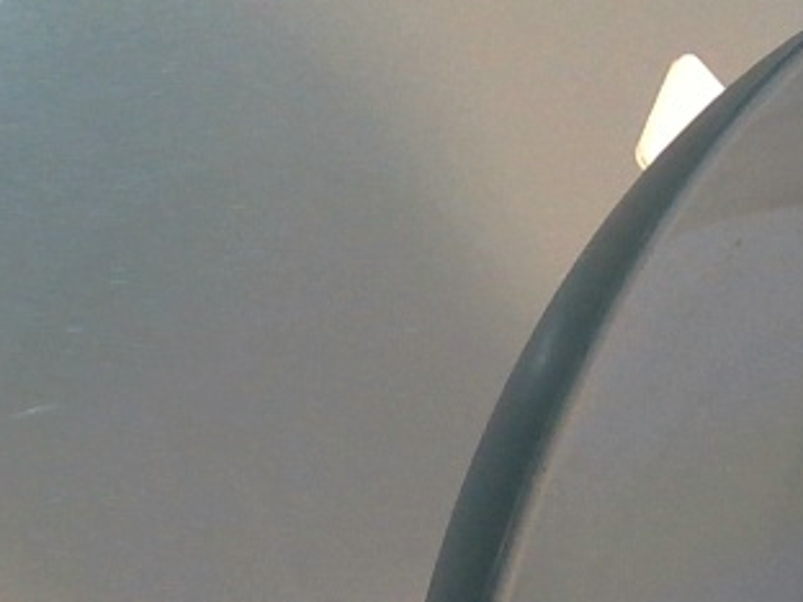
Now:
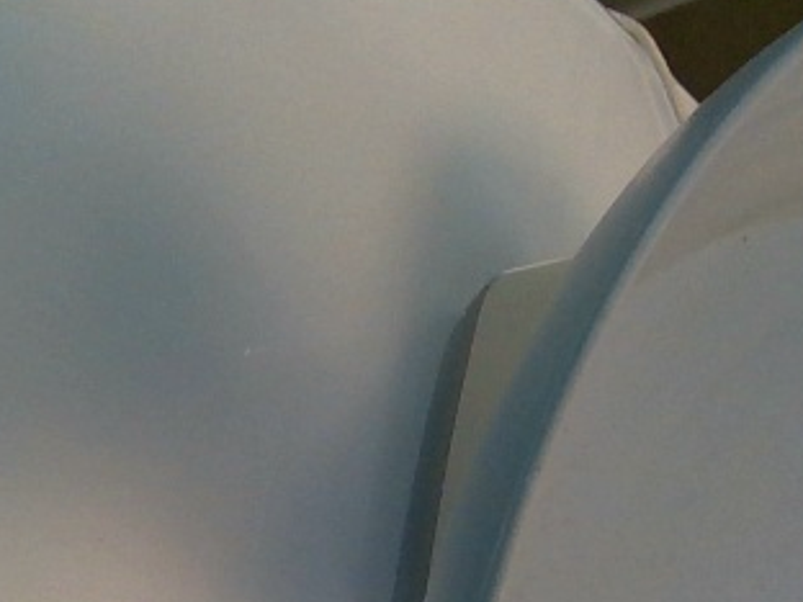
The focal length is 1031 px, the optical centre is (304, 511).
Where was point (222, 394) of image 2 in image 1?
out of view
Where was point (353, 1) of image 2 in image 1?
out of view
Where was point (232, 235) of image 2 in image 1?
out of view
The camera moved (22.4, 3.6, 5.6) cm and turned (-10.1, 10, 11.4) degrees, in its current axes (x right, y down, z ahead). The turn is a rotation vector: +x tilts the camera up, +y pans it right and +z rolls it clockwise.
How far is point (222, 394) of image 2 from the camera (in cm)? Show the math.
In image 1: out of view, so can't triangulate
Depth by eye ~ 44.4 cm
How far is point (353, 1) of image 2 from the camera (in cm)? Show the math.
In image 1: out of view, so can't triangulate
Depth by eye ~ 50.2 cm
